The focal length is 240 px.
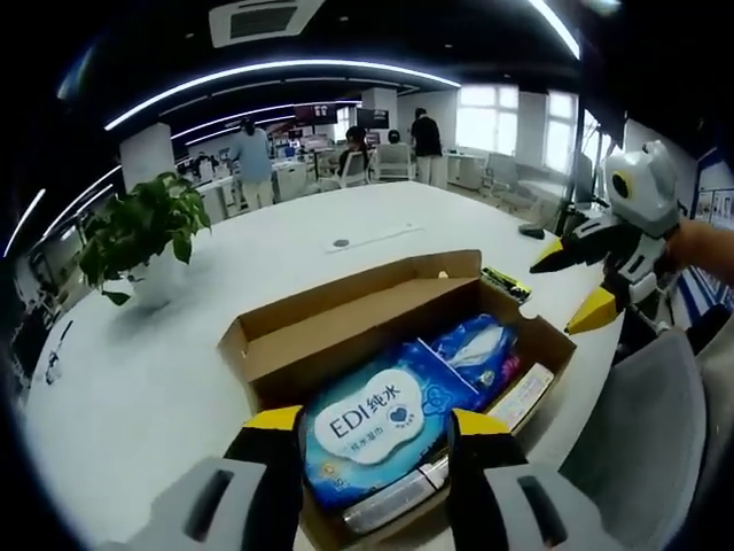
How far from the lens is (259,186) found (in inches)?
89.99

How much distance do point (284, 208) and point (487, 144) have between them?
469.1 cm

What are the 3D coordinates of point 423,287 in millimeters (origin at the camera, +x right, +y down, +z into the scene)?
(62, -16, 328)

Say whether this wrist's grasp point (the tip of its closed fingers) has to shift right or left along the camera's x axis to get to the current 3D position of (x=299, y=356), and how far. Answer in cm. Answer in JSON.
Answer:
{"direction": "left", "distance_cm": 6.7}

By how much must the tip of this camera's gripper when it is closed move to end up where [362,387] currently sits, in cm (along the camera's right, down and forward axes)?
(-1.3, 3.6, 10.2)

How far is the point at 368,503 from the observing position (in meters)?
0.145

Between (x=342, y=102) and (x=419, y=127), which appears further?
(x=342, y=102)

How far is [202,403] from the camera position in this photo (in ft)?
0.771

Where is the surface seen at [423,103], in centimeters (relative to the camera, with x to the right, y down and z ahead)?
(106.9, -465.2, 428.8)

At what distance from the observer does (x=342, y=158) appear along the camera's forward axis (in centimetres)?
213.7

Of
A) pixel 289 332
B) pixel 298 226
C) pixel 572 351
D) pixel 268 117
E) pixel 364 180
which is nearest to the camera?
pixel 572 351

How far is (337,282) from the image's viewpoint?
363 millimetres

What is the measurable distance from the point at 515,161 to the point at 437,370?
486.2 cm

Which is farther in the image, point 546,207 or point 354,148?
point 354,148

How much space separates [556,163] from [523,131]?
0.873 metres

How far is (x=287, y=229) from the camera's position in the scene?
2.240 feet

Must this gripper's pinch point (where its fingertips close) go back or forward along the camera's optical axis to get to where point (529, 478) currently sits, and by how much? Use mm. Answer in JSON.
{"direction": "back", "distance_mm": 77}

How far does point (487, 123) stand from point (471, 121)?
38.4cm

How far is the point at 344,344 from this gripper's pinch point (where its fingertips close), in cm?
9.6

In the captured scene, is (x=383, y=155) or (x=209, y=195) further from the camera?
(x=383, y=155)

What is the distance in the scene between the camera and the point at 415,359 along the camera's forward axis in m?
0.243

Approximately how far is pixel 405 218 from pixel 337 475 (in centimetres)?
68.7

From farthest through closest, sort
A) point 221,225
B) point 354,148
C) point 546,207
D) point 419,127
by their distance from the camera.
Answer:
point 419,127, point 354,148, point 546,207, point 221,225

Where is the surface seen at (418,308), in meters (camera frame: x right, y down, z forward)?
(0.041, 0.009, 0.250)

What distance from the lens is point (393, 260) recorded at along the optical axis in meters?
0.507

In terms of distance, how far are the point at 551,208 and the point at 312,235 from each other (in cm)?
214.0

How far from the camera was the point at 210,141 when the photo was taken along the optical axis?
3.898 m
